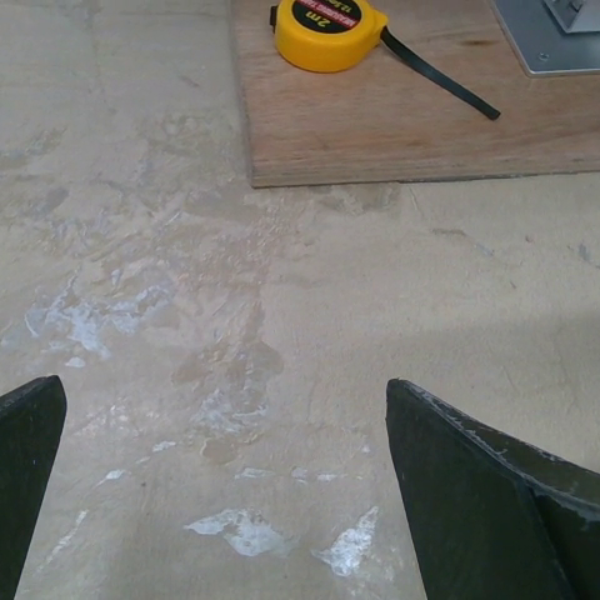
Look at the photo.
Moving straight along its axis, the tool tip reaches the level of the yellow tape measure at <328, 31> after 232 mm.
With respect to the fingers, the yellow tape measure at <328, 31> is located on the right.
